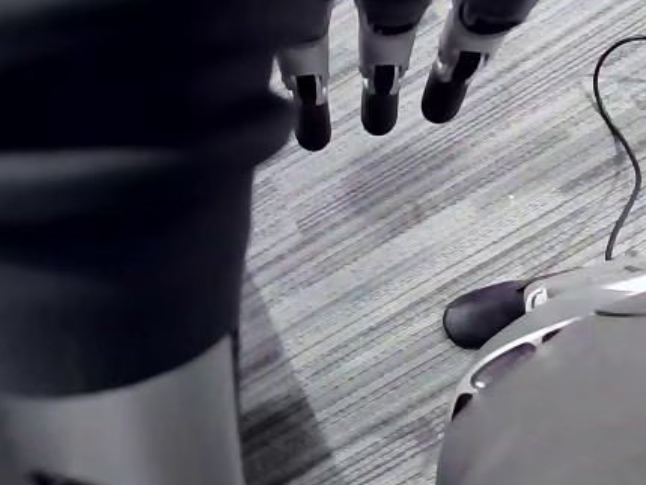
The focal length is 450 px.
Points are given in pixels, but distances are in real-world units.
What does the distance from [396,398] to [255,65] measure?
574 millimetres

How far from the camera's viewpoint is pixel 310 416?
1.942 ft

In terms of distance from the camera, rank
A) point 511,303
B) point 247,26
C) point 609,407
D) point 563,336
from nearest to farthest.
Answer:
point 247,26, point 609,407, point 563,336, point 511,303

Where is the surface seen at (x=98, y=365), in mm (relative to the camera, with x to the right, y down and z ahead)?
(-29, 16, 59)

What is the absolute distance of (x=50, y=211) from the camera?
0.05 m

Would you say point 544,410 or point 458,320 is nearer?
point 544,410

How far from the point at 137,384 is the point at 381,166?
60.5 centimetres

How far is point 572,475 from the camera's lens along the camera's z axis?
129 millimetres

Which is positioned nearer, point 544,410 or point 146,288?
point 146,288

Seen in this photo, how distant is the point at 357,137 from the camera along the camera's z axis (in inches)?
26.07

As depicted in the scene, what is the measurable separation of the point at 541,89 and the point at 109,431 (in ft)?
2.25

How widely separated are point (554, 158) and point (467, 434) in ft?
1.70

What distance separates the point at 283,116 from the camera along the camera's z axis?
0.200 ft

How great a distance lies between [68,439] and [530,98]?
67.9 centimetres

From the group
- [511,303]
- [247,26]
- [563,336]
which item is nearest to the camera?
[247,26]

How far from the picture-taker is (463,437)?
185mm

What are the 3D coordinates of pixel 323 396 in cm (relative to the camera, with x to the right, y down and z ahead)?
(0.0, 19.8, 59.3)

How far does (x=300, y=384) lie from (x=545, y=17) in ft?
2.03

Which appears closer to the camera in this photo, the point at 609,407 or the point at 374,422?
the point at 609,407

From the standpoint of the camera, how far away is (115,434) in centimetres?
6.6

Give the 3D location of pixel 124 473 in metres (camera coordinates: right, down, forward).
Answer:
(-0.030, 0.035, 0.070)

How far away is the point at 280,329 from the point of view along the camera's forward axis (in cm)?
62.3

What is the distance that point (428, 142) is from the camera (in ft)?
2.09
